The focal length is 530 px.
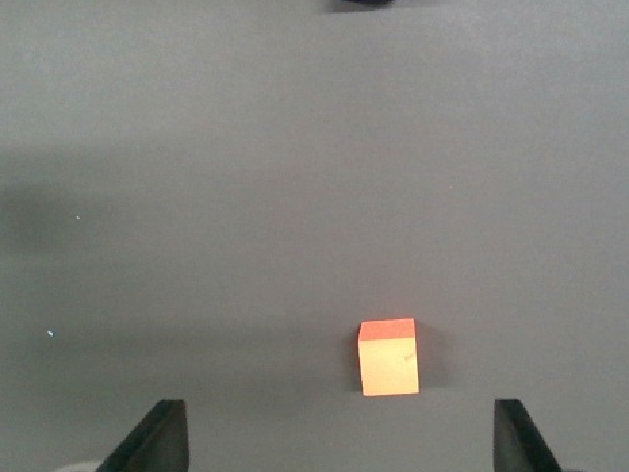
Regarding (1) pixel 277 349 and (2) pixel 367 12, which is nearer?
(2) pixel 367 12

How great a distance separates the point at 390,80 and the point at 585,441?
1.576 feet

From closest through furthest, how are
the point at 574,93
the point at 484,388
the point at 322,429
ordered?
the point at 574,93
the point at 484,388
the point at 322,429

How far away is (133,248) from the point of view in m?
0.64

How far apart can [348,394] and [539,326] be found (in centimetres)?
23.8

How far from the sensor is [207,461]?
2.213 feet

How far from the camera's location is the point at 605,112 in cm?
52.9

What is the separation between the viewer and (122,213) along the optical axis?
63.1 centimetres

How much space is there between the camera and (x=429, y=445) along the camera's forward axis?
0.63 m

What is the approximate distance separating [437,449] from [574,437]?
0.16m

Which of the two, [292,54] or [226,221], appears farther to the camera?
[226,221]

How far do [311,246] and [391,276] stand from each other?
9.8 cm

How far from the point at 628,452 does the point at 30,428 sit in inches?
29.31

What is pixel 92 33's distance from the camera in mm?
599

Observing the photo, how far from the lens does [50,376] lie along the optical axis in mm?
685

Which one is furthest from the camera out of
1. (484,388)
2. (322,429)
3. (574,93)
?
(322,429)

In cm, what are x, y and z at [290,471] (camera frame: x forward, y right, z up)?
(66.0, -2.9, -29.5)

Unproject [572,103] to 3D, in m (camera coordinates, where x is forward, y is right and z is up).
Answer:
(0.532, 0.275, 0.142)

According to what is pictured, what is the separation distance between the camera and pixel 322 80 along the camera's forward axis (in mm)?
569

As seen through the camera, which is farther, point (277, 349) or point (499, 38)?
point (277, 349)

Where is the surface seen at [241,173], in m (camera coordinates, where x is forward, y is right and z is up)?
(0.602, -0.081, 0.070)

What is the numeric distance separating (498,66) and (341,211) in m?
0.23

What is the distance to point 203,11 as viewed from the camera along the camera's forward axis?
576 millimetres
